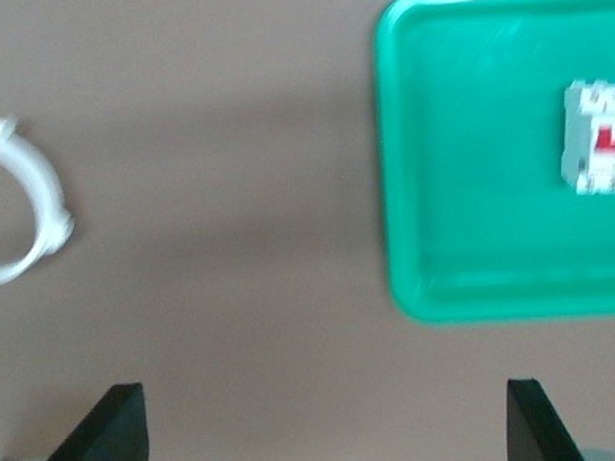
- Compared with the jaws, is the green tray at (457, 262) on the left or the right?
= right
- From the fingertips, how far forward (along the gripper axis) is the green tray in cm? Leave out the unit.
= 34.8
